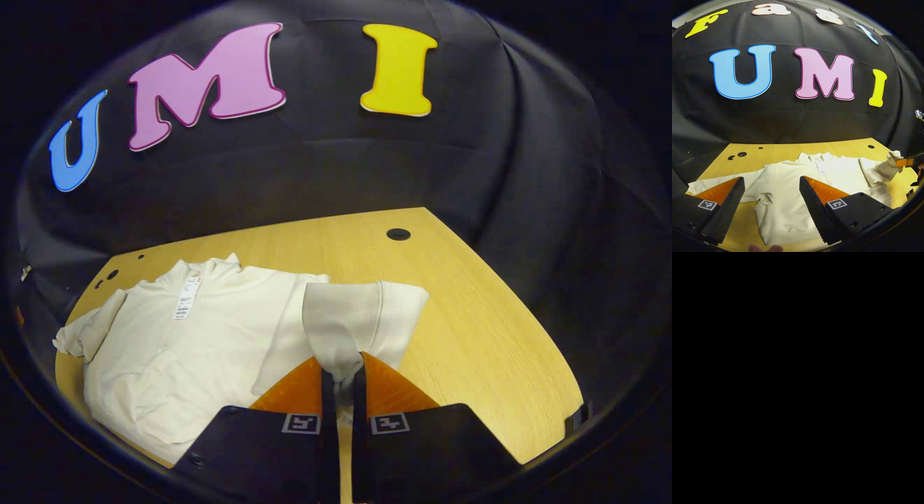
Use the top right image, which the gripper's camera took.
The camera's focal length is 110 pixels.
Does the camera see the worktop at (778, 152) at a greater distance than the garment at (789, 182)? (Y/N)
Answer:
Y.
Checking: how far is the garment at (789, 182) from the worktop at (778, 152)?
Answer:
~25.1 centimetres.
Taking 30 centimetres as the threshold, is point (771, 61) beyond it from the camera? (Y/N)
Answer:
Y.
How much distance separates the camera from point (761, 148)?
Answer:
~61.7 centimetres.
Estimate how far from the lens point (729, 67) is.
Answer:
~40.1 centimetres.
